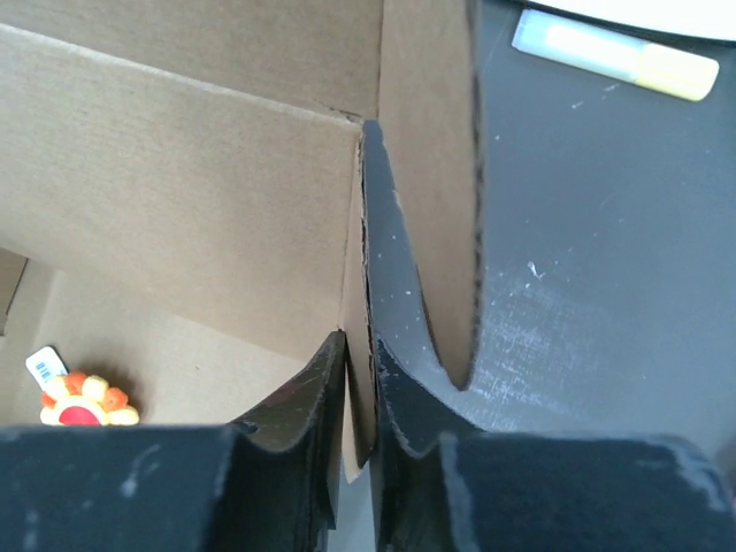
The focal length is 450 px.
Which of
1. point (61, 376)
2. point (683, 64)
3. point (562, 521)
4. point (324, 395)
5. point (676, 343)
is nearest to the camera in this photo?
point (562, 521)

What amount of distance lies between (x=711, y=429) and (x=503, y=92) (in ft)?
0.815

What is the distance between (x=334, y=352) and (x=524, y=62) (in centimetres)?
24.8

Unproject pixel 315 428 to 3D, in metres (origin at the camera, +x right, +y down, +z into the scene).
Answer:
(-0.009, 0.025, 0.077)

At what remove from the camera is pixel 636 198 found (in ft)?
0.909

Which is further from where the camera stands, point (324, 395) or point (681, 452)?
point (324, 395)

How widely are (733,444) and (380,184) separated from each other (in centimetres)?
27.5

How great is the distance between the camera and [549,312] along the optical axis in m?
0.287

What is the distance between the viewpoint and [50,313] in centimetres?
32.8

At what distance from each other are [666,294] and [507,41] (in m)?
0.187

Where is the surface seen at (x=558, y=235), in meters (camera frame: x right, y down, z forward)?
(0.121, -0.028, 0.284)

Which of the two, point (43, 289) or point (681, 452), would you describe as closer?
point (681, 452)

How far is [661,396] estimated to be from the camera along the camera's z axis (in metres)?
0.281

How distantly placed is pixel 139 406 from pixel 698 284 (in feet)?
1.250

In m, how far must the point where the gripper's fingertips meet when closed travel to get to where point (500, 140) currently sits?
0.195

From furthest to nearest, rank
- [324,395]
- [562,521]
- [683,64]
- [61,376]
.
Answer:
[61,376]
[683,64]
[324,395]
[562,521]

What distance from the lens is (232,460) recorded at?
32 mm

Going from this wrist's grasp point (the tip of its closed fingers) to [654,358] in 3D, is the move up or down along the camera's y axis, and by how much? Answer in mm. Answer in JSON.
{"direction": "down", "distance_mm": 29}

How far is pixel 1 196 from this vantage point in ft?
0.684

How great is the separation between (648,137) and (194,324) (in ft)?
1.050

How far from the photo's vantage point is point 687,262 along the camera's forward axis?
275mm

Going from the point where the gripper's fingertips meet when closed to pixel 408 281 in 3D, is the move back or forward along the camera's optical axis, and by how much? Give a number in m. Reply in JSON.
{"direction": "forward", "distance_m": 0.148}

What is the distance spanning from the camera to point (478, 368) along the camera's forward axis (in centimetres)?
29.5

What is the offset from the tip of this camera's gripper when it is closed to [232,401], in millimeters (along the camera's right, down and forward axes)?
(-91, 65, 165)

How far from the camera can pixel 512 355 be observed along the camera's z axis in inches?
11.47

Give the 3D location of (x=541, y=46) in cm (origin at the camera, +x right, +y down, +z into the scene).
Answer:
(10.6, -14.2, 27.2)

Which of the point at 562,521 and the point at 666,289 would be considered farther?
the point at 666,289
